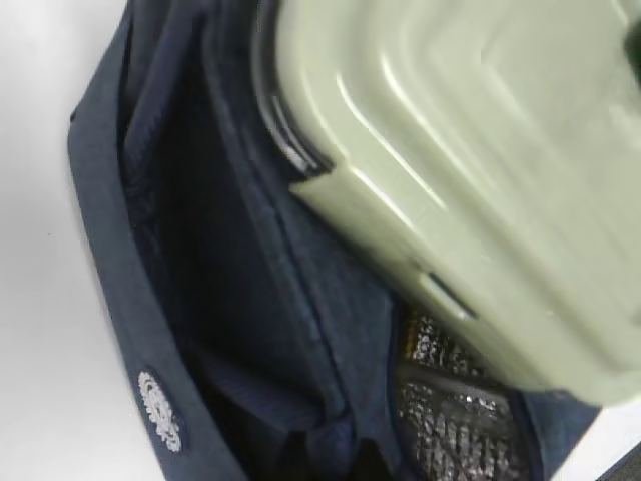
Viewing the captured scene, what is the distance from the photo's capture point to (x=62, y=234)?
0.933 feet

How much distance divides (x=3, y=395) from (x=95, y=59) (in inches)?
7.84

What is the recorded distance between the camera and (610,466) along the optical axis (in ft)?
1.14

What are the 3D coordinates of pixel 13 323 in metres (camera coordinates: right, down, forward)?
(-0.168, 0.054, 0.272)

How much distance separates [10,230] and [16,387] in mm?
86

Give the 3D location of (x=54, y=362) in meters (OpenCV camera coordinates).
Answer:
(-0.147, 0.076, 0.275)

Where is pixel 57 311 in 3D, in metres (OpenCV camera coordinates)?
(-0.147, 0.048, 0.278)

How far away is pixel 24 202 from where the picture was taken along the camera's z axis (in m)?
0.28

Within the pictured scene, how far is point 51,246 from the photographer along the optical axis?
28.2 centimetres

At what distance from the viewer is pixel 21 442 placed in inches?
10.46

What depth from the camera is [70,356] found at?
0.28 meters

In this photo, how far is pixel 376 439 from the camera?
0.412ft

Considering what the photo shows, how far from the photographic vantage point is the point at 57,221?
0.28m

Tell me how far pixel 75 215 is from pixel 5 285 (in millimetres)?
52

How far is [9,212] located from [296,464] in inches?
9.62

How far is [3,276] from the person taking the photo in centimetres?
27.4
